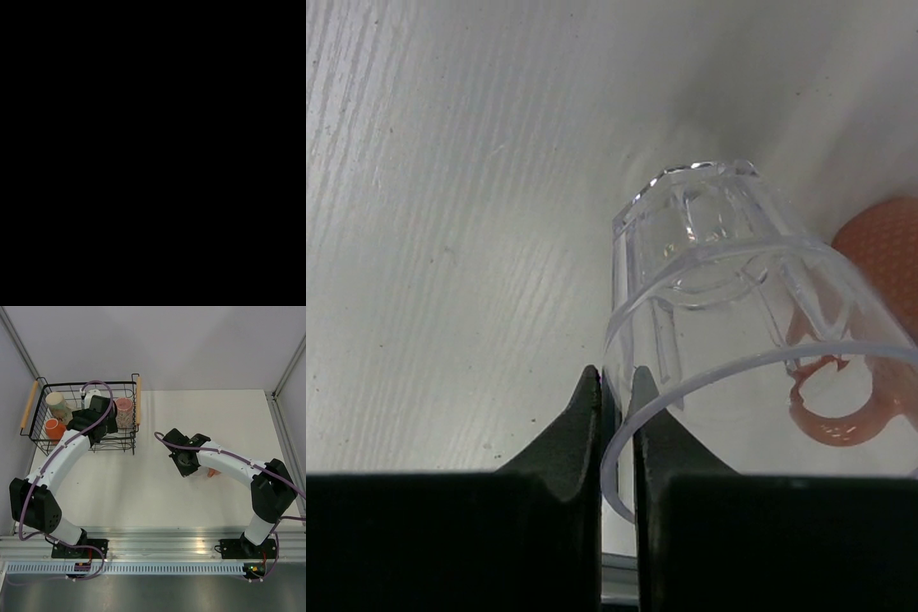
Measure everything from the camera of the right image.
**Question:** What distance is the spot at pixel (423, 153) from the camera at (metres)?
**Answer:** The spot at pixel (423, 153) sits about 0.182 metres away.

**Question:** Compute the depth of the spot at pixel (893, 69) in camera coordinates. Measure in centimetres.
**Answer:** Estimated at 19.1 centimetres.

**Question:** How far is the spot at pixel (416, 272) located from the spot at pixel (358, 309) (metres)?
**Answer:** ~0.030 metres

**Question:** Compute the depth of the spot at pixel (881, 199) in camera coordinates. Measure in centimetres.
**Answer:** Roughly 21.9 centimetres.

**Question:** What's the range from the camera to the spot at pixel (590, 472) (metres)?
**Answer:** Around 0.077 metres.

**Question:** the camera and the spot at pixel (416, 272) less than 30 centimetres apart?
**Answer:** Yes.

